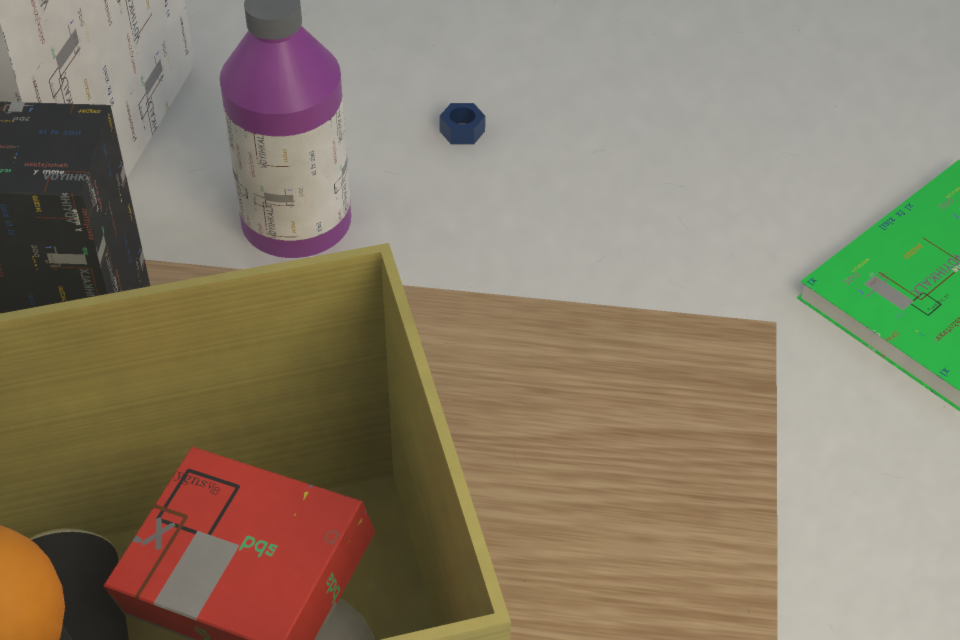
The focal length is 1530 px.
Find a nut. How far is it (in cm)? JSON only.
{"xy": [459, 130], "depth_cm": 97.5}
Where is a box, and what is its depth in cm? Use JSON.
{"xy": [240, 554], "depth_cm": 64.6}
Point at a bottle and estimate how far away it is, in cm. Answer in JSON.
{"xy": [286, 134], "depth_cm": 84.3}
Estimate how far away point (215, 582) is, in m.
0.639
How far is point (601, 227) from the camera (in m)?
0.934
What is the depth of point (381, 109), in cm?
100.7
